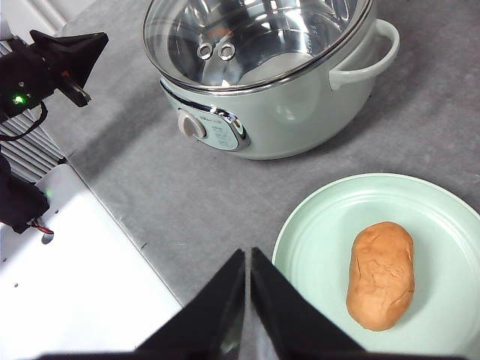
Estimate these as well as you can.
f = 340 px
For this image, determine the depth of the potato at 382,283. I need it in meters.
About 0.272m.
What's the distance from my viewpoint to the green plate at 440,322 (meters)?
About 0.290m.
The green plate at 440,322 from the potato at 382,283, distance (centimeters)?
About 7.1cm.
